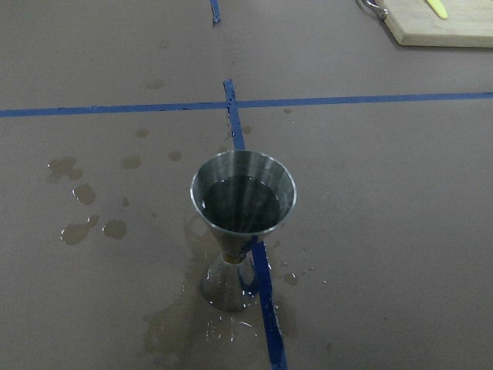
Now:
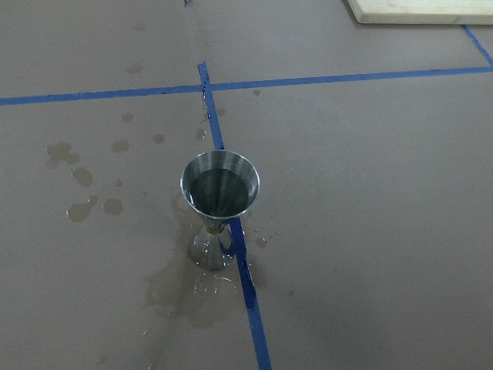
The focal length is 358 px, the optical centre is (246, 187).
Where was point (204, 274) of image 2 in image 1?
[218, 316]
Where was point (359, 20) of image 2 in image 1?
[400, 42]
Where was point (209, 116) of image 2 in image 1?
[233, 134]
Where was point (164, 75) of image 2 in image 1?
[186, 91]
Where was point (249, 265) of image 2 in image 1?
[275, 307]
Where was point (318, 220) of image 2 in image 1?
[362, 254]
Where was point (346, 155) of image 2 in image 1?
[393, 180]
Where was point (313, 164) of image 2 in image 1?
[354, 189]
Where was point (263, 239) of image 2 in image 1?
[294, 275]
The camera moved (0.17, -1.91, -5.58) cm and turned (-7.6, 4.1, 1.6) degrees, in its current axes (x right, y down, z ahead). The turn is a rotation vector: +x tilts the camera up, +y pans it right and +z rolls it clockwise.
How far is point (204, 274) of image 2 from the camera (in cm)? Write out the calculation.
Match in image 1: (218, 316)
Lens distortion: small
Without the rotation = (218, 316) rotated by (7.6, -4.1, -1.6) degrees = (196, 266)
Disparity in x = 196 - 204 = -8 px, too small to triangulate
Depth ≈ 30.5 cm
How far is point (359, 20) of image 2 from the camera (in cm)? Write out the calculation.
Match in image 1: (400, 42)
Lens distortion: small
Without the rotation = (400, 42) rotated by (7.6, -4.1, -1.6) degrees = (375, -16)
Disparity in y = -16 - 20 = -36 px
Pixels from centre = -16 - 187 = -203 px
Depth = (focal length * move down - pixels from centre * move ahead) / disparity = (358 * (-1.91) - (-203) * (-5.58)) / (-36) = (-683.78 - 1132.74) / (-36) = -1816.52 / (-36) = 50.5 cm
